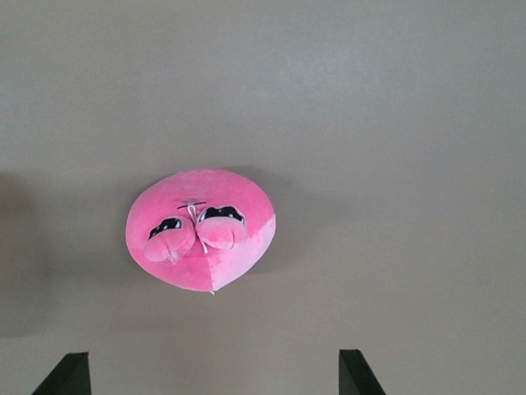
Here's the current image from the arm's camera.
Is the closest approach of the TCP's axis to the toy within 1.5 centimeters? Write 1 for yes and 0 for no.
Answer: 0
How far ahead of the fingertips, along the approach axis, is the toy, in centimeters? Digits only.
Answer: 27.2
